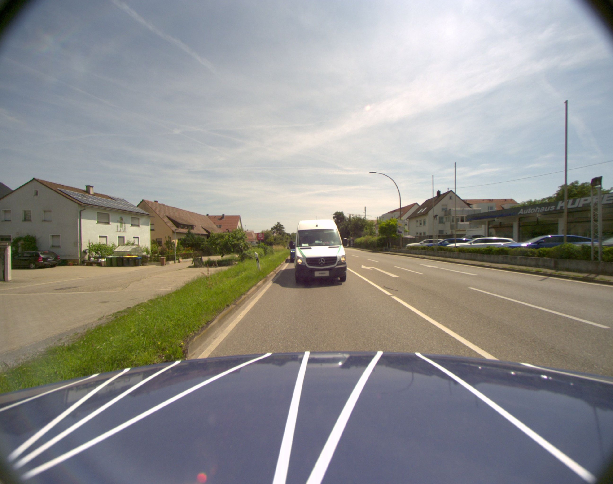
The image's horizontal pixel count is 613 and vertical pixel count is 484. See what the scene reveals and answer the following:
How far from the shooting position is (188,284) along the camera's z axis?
10.4m

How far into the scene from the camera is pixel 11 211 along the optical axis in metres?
23.3

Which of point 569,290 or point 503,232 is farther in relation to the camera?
point 503,232

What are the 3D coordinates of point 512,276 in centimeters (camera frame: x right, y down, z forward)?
(850, 135, 892)

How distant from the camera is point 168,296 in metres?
8.47

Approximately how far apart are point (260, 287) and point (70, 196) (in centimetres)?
2990

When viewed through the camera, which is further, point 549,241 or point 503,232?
point 503,232

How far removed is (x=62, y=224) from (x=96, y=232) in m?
2.73

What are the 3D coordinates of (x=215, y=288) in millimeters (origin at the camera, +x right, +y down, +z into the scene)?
(-3585, 1698, 8372)

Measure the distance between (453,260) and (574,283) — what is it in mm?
8113

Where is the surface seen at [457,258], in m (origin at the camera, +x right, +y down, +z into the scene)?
(10.56, 1.01, 15.12)

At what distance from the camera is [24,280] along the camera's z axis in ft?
49.4

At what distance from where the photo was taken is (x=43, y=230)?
911 inches

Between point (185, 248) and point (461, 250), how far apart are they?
41.1 metres

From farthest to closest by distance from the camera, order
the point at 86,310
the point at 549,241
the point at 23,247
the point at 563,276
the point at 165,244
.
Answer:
1. the point at 165,244
2. the point at 23,247
3. the point at 549,241
4. the point at 563,276
5. the point at 86,310

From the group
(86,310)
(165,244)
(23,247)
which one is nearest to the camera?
(86,310)

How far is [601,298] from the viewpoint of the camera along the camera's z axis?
5.54 meters

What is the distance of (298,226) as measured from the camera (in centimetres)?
941

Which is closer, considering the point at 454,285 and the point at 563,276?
the point at 454,285

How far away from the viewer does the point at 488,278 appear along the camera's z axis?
8.55 m

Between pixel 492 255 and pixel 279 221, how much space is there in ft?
190

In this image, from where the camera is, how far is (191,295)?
8.16 metres

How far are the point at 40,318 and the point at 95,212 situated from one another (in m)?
25.1
